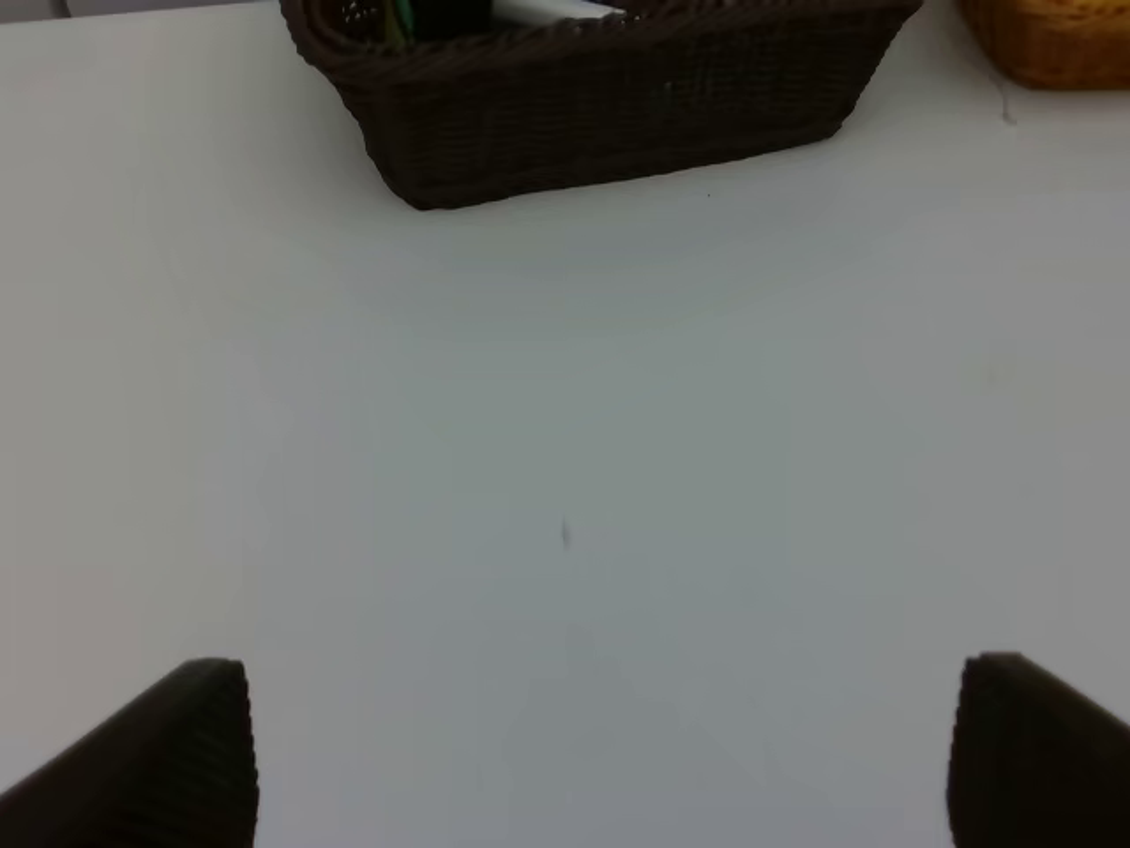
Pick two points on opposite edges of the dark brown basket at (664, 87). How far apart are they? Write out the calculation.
Physical size ≈ 24.7 cm
Edges: (345, 104), (853, 104)
Size in pixels = 853 − 345 = 508 px
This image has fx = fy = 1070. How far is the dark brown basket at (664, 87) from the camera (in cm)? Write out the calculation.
Depth = focal length × physical size ÷ size in pixels = 1070 × 24.7 ÷ 508 = 52.0 cm
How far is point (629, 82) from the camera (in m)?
0.479
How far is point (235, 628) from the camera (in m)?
0.398
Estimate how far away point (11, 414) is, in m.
0.455
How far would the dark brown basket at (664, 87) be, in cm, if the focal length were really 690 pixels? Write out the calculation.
Depth = focal length × physical size ÷ size in pixels = 690 × 24.7 ÷ 508 = 33.5 cm
